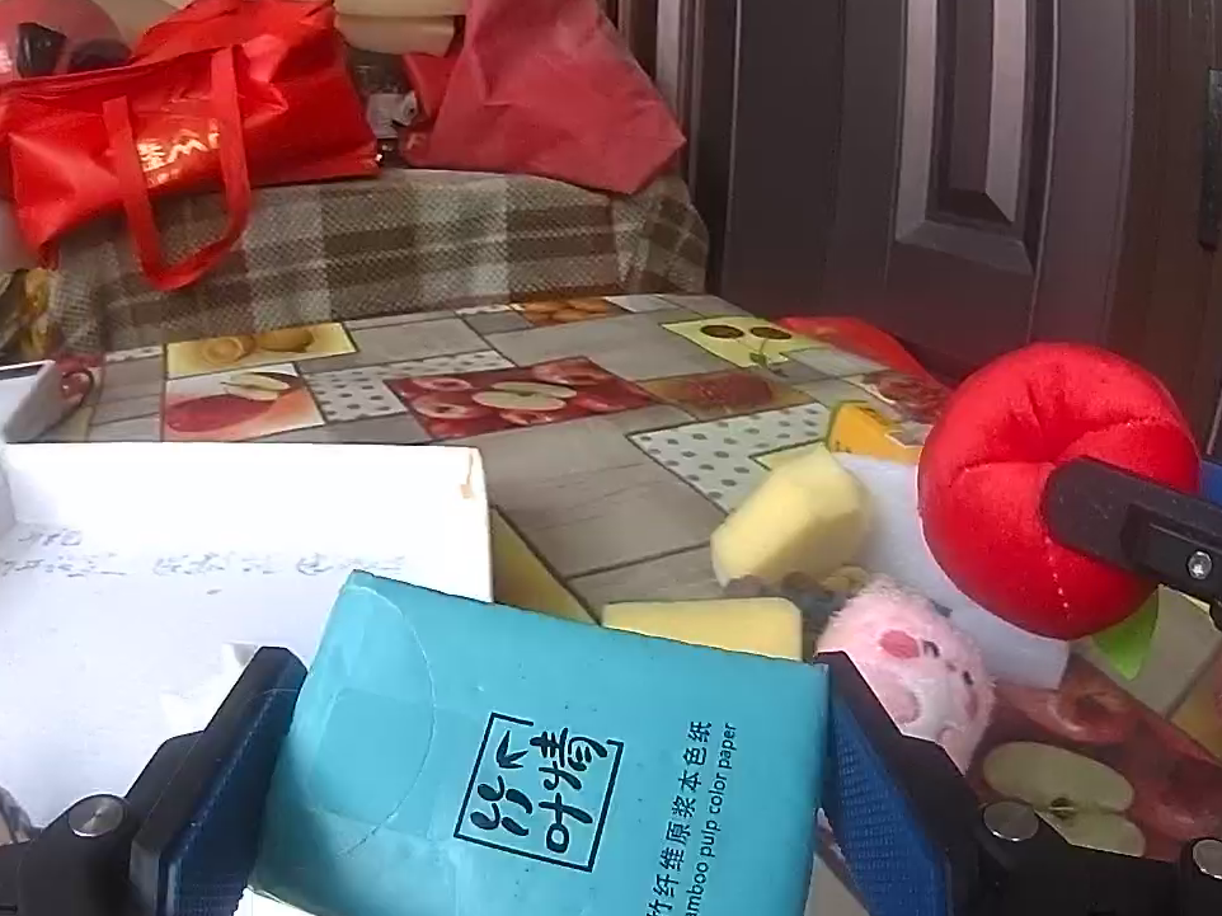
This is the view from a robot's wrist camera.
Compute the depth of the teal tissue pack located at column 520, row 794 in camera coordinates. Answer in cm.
9.0
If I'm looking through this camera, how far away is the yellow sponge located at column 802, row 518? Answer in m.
0.274
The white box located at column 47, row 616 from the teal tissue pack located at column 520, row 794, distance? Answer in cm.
26.8
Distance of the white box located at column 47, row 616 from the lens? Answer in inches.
10.5
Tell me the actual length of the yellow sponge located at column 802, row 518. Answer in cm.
6.3
